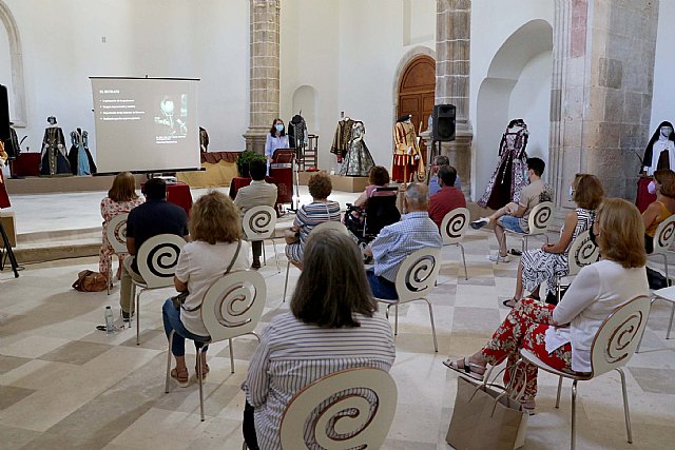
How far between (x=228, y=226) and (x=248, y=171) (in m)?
5.05

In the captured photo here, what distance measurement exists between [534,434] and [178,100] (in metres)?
7.20

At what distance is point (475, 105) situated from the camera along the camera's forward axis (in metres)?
9.55

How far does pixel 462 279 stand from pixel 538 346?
3.14 m

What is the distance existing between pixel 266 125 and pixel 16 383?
1113cm

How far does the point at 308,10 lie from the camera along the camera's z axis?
1534 centimetres

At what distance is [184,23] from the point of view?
14.4 m

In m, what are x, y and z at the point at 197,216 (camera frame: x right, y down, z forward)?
(-0.67, -0.04, 2.97)

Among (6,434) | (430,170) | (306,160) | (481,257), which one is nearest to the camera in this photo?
(6,434)

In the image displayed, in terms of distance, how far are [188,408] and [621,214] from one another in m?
2.17

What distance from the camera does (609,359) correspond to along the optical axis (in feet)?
8.01

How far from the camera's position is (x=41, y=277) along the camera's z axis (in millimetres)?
5781

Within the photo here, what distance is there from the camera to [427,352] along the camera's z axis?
3.82 meters

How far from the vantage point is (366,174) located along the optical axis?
12.8 meters

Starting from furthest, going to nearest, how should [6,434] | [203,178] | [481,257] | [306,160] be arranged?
1. [306,160]
2. [203,178]
3. [481,257]
4. [6,434]

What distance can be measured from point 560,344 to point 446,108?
669cm

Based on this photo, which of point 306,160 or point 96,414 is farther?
point 306,160

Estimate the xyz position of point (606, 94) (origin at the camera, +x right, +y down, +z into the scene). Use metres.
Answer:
(3.19, -1.55, 7.32)

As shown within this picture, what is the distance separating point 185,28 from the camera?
47.3ft

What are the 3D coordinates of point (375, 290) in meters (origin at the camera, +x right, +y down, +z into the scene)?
(0.23, 0.39, 3.72)

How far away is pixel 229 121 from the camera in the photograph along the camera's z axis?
15.0 metres

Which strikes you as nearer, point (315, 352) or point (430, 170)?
point (315, 352)

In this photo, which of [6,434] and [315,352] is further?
[6,434]
